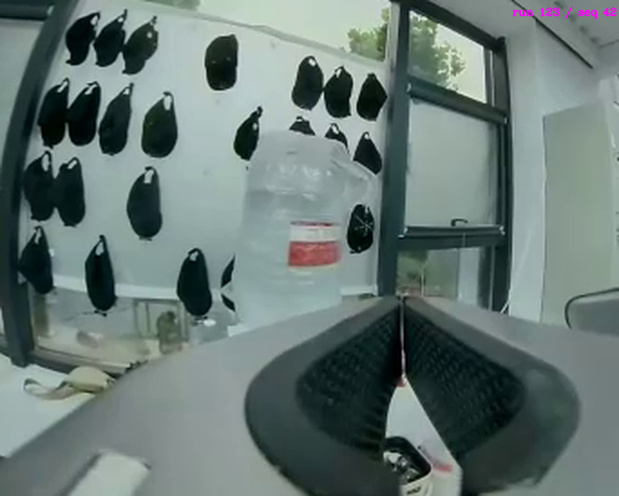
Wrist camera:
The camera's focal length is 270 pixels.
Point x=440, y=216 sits 138.2 centimetres from the camera.
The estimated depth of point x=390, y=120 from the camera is 120.9 centimetres.
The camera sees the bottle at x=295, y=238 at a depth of 61.8 centimetres.
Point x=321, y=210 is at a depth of 62.4 centimetres.
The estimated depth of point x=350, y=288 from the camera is 136.9 centimetres.
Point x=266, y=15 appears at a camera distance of 104.6 centimetres.
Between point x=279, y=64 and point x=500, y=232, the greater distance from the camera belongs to point x=500, y=232.
